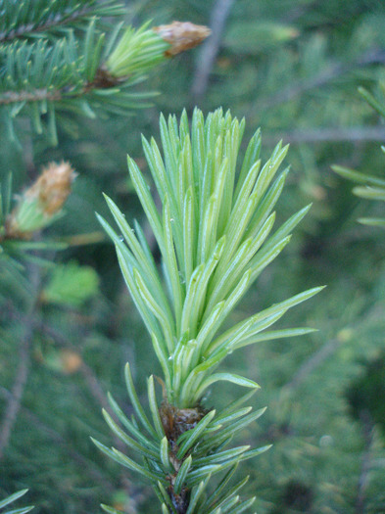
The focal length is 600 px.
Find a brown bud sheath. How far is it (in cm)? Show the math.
Position in the image: (181, 35)
Edges: (155, 31), (210, 33)
Size in pixels = sqrt((210 - 155)^2 + (33 - 31)^2) = 55 px
Actual size ≈ 1.2 cm
Distance from the camera = focal length * actual size / size in pixels = 600 * 1.2 / 55 = 13.1 cm
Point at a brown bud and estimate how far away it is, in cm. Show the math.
Position in the image: (40, 202)
Edges: (11, 237), (70, 165)
Size in pixels = sqrt((70 - 11)^2 + (237 - 165)^2) = 93 px
Actual size ≈ 2.0 cm
Distance from the camera = focal length * actual size / size in pixels = 600 * 2.0 / 93 = 12.9 cm
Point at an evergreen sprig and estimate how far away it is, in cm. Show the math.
Position in the image: (200, 297)
Edges: (179, 511), (215, 112)
Size in pixels = sqrt((215 - 179)^2 + (511 - 112)^2) = 401 px
Actual size ≈ 7.4 cm
Distance from the camera = focal length * actual size / size in pixels = 600 * 7.4 / 401 = 11.1 cm
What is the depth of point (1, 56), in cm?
12.7
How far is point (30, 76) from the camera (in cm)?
12.9
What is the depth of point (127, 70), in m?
0.13
